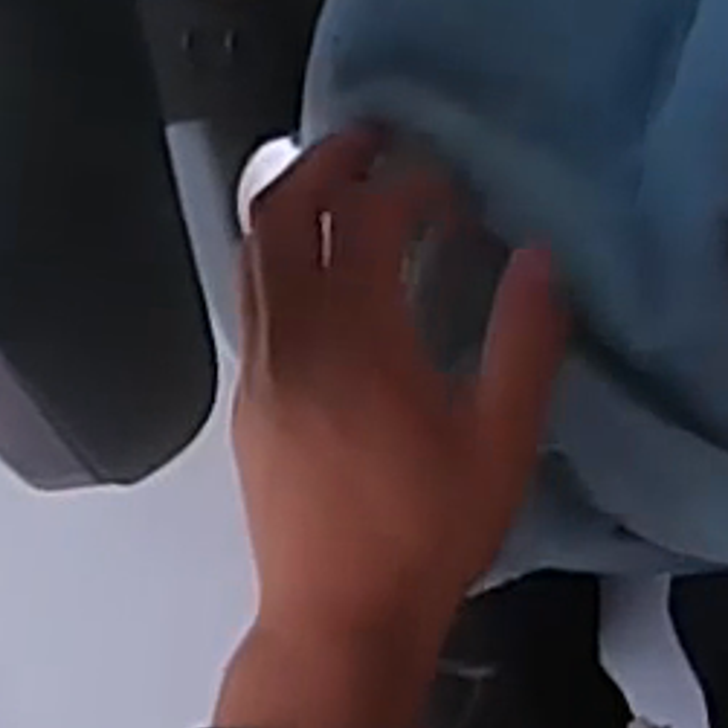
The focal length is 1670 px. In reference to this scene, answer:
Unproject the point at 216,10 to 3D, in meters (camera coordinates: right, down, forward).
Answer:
(-0.048, -0.115, 0.545)

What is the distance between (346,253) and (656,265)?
93 mm

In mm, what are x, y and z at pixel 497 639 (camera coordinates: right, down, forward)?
(92, 188, 1146)

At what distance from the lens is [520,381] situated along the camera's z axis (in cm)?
44.1

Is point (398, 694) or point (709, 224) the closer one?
point (398, 694)

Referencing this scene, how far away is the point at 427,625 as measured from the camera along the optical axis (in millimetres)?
430

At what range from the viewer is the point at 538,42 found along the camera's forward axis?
485 mm

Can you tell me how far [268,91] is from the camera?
56.7cm

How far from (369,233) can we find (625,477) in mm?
112

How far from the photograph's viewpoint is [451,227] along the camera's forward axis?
0.488 meters

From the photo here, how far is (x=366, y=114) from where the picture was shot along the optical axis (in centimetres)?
49.1

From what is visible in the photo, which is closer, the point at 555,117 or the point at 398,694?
the point at 398,694

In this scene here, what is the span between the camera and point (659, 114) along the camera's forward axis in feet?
1.563

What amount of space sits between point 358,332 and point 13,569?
39.23 inches

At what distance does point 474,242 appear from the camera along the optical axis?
48.6 centimetres

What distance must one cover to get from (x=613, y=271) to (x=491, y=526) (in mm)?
89

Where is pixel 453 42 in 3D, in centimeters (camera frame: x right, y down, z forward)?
(2.7, -9.5, 48.9)

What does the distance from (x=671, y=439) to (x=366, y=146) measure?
0.126 metres

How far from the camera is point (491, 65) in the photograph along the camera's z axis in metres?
0.489

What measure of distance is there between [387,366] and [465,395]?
2.2 cm
